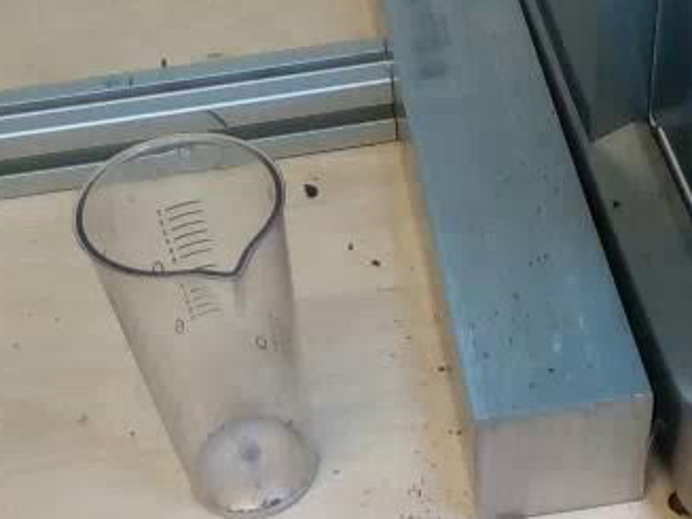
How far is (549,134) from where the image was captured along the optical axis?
426 mm

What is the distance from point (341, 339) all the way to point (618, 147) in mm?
113

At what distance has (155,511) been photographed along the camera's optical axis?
39.7 cm

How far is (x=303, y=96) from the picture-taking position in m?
0.493

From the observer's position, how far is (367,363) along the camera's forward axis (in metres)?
0.431

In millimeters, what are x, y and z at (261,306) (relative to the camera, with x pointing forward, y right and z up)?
(335, -22, -12)

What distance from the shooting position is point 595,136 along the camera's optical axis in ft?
1.378

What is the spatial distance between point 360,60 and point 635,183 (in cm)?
14.2

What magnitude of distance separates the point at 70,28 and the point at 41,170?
107 millimetres

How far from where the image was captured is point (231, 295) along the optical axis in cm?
32.3

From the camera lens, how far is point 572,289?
37.6 cm

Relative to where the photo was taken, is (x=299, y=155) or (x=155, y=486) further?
(x=299, y=155)

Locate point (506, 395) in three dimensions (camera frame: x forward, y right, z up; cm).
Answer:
(35.0, 4.4, -3.7)

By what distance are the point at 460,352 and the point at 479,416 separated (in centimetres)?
2.4

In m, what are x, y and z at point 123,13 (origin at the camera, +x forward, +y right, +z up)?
(0.591, -0.098, 0.108)

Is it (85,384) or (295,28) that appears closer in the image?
(85,384)

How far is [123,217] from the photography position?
0.379 metres

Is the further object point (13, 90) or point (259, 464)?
point (13, 90)

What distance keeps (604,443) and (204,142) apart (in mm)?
140

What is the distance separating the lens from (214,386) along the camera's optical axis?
34.9cm

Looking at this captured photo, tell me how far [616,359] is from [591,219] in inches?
2.27
